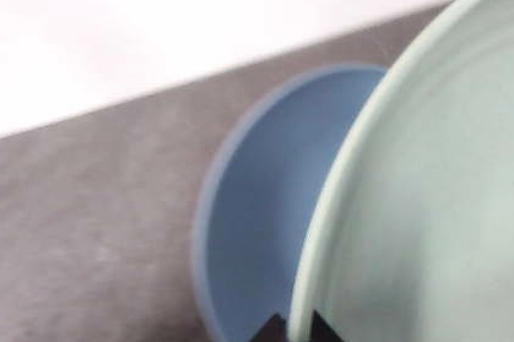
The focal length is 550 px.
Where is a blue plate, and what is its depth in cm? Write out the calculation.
Position in the image: (271, 164)
Edges: (211, 336), (317, 70)
Size in pixels = √((317 - 211)² + (336 - 70)²) = 286 px
Real size ≈ 15.1 cm
Distance from the camera = focal length · real size / size in pixels = 550 · 15.1 / 286 = 29.0 cm
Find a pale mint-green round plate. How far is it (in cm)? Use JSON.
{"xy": [488, 255], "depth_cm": 15.7}
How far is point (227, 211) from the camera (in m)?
0.29
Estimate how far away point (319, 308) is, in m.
0.12
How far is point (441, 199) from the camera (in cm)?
14.7
